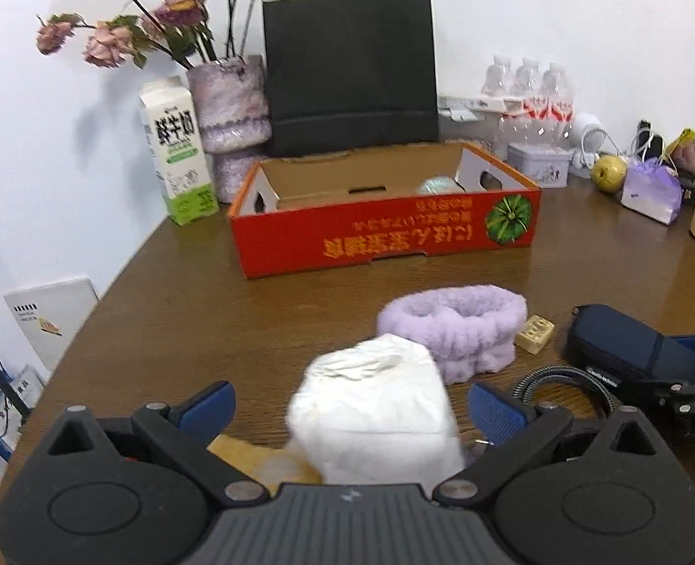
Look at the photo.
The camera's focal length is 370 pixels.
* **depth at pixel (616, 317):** 22.9 centimeters
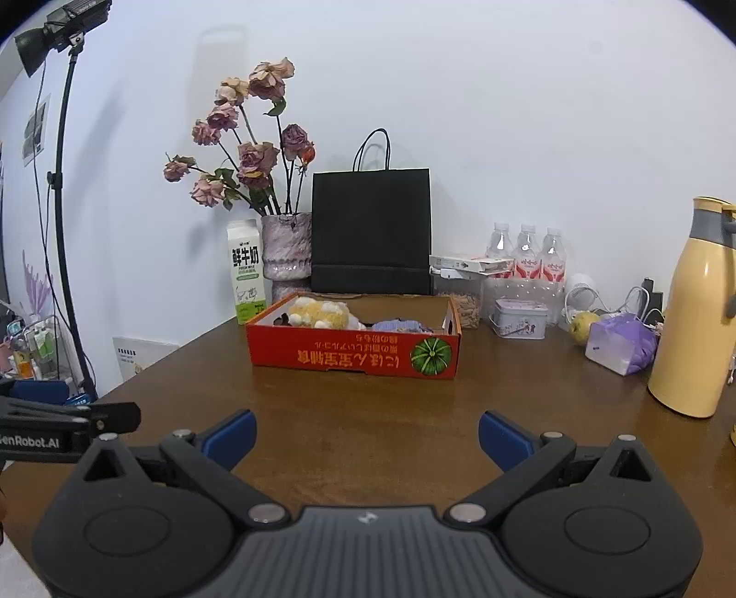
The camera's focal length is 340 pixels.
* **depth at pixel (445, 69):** 60.5 centimeters
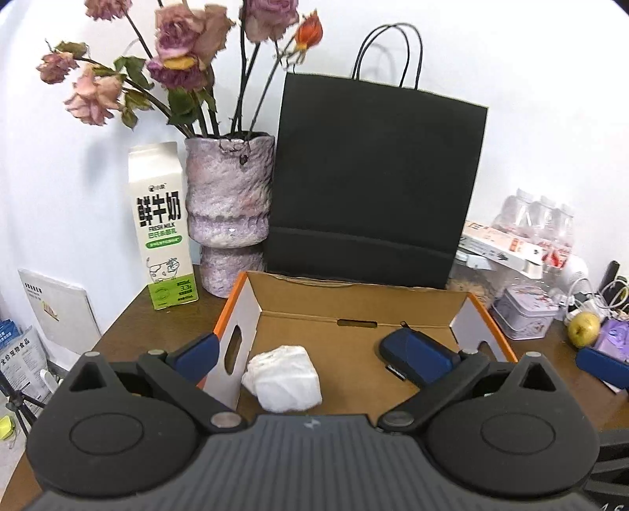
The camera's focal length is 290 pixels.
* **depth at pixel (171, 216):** 34.7 centimeters
